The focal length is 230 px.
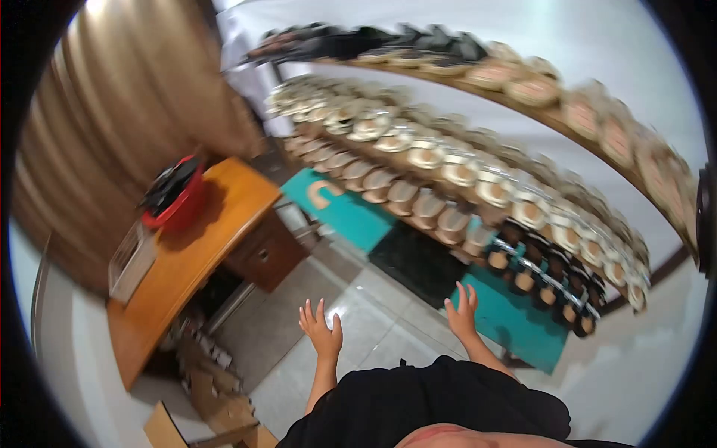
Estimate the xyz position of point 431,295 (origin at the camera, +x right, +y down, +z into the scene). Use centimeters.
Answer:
(26.5, 29.1, 84.4)

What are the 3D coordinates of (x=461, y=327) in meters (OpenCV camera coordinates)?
(0.219, 0.239, 0.448)

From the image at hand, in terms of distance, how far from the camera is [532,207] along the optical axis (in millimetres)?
415

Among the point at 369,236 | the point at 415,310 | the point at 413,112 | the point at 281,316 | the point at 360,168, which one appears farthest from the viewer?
the point at 281,316

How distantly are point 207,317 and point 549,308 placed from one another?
75.09 inches

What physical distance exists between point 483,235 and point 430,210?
0.579 feet

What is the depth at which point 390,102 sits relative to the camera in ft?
2.036

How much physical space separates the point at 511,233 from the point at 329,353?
1.971 ft

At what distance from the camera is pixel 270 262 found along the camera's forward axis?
4.241ft

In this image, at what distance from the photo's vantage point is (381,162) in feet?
2.534

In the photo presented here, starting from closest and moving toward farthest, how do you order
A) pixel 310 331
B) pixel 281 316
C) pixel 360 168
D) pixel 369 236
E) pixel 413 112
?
pixel 310 331 < pixel 413 112 < pixel 360 168 < pixel 369 236 < pixel 281 316

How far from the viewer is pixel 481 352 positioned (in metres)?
0.419

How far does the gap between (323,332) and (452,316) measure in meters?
0.291

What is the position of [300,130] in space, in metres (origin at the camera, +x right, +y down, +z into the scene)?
(-0.296, -0.425, 0.985)

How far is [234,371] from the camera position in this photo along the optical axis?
3.793ft

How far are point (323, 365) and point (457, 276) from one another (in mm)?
608

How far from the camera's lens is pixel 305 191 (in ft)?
3.850

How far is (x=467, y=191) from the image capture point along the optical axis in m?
0.663

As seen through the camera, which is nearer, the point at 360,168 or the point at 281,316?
the point at 360,168

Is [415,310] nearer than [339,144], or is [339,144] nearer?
[339,144]

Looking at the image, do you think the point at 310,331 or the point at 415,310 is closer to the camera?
the point at 310,331

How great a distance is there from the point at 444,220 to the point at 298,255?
1162 millimetres

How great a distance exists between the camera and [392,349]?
1205 mm
